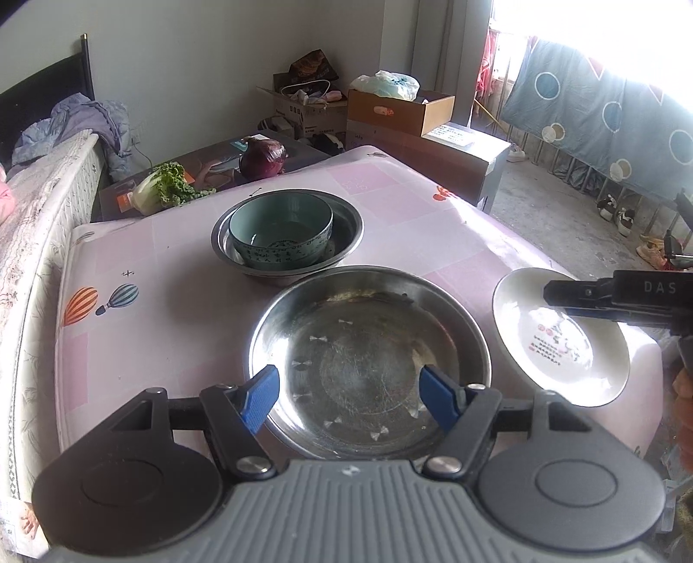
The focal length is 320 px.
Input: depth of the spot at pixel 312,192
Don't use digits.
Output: Forty centimetres.
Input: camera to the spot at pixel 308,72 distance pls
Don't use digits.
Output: One hundred forty-eight centimetres.
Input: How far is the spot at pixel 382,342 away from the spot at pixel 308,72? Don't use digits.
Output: One hundred seventy-six centimetres.
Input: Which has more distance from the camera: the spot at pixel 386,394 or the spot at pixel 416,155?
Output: The spot at pixel 416,155.
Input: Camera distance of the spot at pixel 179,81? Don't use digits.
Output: One hundred twenty-seven centimetres.
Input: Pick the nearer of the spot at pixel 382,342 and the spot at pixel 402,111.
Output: The spot at pixel 382,342.
